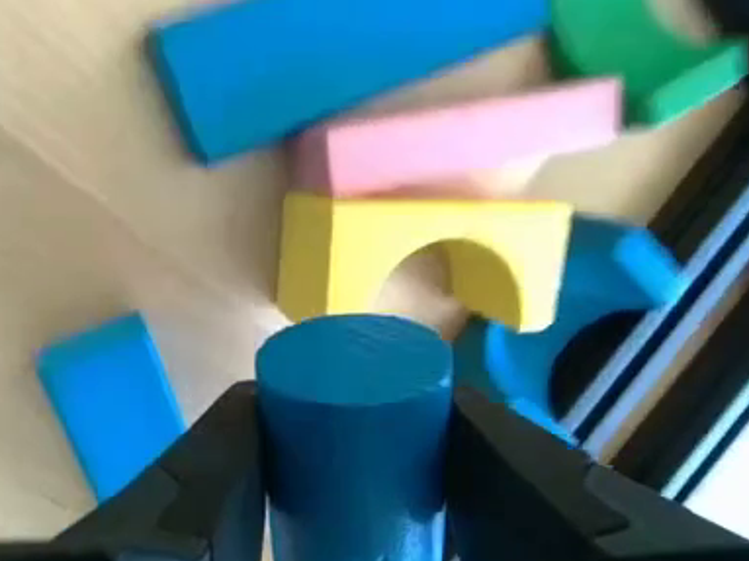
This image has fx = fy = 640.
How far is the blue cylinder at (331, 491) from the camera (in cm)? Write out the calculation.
True size ≈ 2.4 cm
Edge pixels: (268, 491), (440, 491)
Size in the image = 440 - 268 = 172 px
Distance from the camera = focal length × true size / size in the image = 640 × 2.4 / 172 = 8.9 cm
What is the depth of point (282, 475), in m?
0.089
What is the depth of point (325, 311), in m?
0.137
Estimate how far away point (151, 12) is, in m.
0.136
